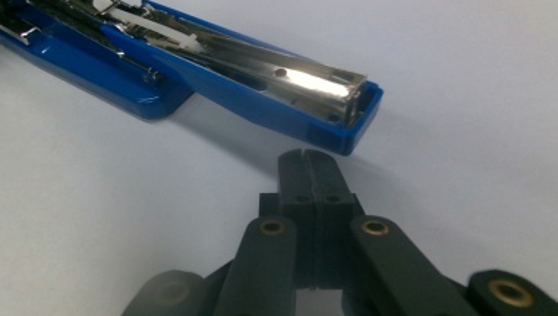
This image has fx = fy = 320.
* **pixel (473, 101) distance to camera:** 14.5 centimeters
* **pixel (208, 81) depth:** 11.5 centimeters
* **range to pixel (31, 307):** 10.0 centimeters
